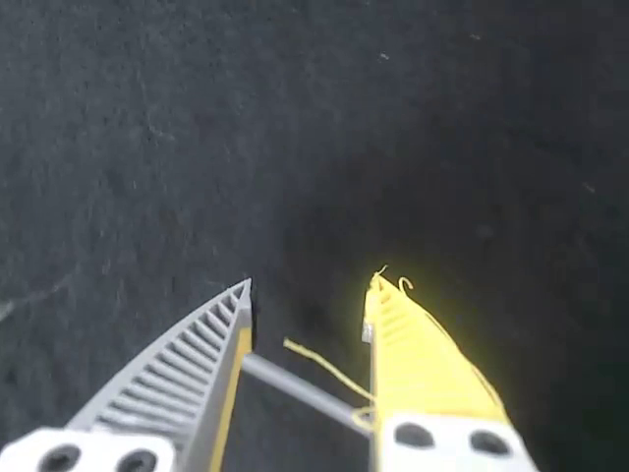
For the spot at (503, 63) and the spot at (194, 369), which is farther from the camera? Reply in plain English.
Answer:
Probably the spot at (503, 63).
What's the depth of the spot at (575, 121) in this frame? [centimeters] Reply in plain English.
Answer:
Maybe 12.7 cm.
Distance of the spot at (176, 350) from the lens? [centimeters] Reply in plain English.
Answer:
Depth: 10.0 cm.
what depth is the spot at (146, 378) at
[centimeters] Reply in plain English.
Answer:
I'd estimate 9.0 cm.
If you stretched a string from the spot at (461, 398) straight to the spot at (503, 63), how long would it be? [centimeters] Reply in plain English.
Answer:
Around 9.5 cm, point to point.
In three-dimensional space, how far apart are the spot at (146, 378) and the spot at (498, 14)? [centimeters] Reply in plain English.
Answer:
Roughly 13.2 cm.
